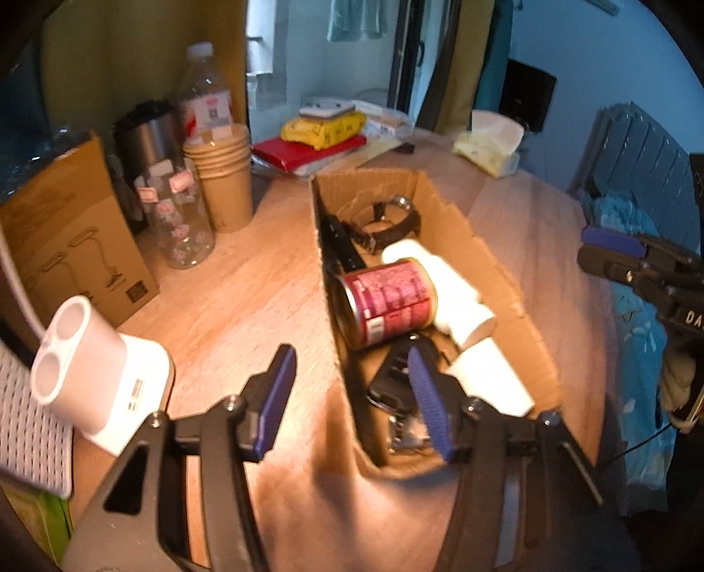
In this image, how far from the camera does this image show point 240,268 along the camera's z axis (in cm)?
26.0

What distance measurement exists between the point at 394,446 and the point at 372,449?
16 mm

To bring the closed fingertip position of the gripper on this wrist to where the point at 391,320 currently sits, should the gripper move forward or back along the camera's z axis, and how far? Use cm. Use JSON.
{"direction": "forward", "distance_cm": 4.4}

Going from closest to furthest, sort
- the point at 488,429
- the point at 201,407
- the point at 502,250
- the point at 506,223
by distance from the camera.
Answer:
the point at 488,429 < the point at 201,407 < the point at 502,250 < the point at 506,223

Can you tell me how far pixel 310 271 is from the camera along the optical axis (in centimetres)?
25.6

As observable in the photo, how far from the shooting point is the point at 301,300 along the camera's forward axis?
23.3cm

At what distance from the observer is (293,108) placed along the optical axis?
6.585 feet

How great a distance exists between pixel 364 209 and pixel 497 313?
7.16 inches

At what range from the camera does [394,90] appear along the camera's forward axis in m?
0.916

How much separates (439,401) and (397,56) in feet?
3.998

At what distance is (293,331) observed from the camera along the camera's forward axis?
0.700 ft

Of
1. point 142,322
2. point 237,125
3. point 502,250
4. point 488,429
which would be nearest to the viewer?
point 488,429

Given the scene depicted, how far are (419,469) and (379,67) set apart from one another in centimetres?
234.2

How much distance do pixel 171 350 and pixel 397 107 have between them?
117.4 centimetres

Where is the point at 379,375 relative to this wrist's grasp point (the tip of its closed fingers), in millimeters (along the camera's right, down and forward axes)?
(20, 26, 41)

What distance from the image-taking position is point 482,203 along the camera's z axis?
0.378 metres

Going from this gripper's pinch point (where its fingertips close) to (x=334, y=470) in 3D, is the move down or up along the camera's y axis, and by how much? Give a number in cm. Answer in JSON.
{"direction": "down", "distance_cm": 8.7}

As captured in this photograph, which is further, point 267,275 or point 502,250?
point 502,250

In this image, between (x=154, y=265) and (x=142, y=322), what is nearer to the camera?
(x=142, y=322)

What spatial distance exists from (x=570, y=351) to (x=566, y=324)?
0.037 metres

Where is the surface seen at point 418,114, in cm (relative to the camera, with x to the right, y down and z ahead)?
(30.6, -76.2, 101.5)

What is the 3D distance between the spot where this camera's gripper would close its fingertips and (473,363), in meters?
0.080

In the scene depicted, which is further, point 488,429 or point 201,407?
point 201,407

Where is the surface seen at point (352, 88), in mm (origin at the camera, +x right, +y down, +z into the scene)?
(22, -1739, 1948)

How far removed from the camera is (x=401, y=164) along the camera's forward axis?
43.9 cm

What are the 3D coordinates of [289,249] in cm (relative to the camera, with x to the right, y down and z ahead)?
(-6.4, -3.6, 28.1)

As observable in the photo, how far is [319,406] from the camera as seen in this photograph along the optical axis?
17.5 cm
